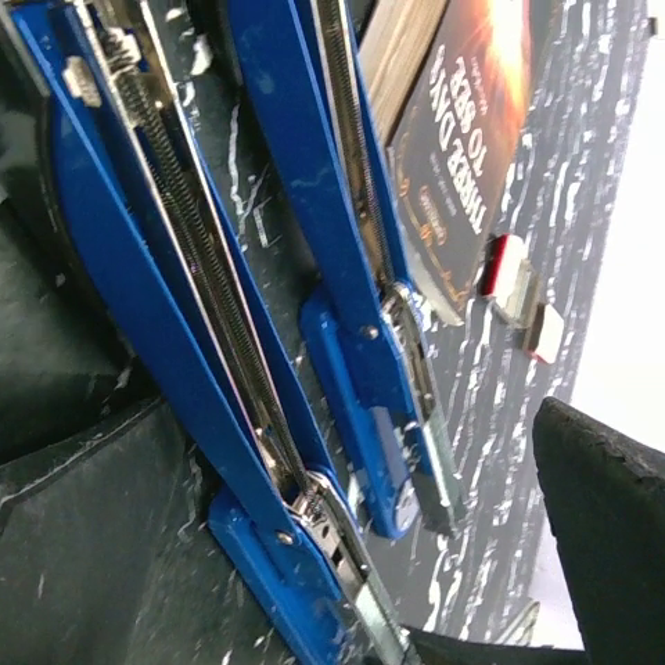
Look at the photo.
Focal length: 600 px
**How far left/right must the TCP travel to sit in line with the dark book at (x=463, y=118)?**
Right 5 centimetres

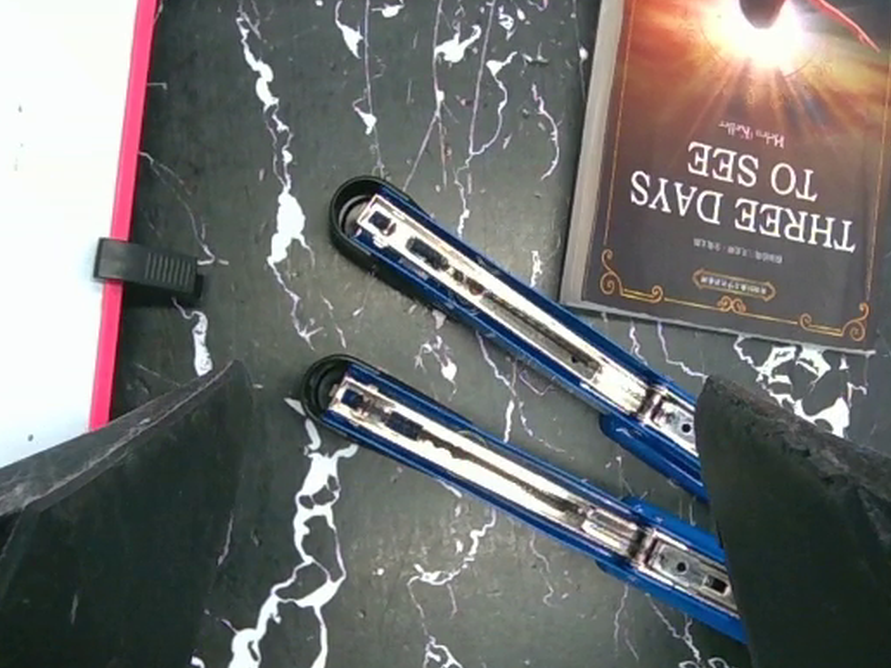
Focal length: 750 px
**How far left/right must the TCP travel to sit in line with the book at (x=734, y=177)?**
Right 11 centimetres

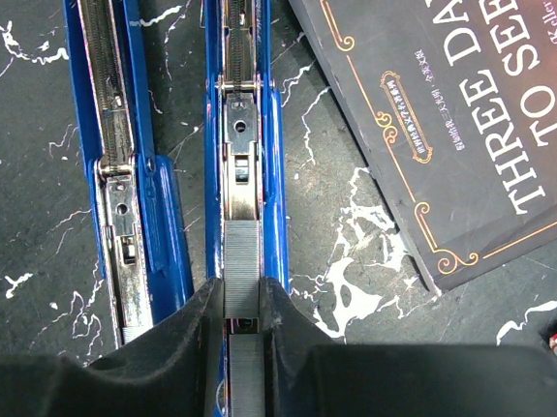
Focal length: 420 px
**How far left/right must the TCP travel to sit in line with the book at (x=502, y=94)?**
Right 10 centimetres

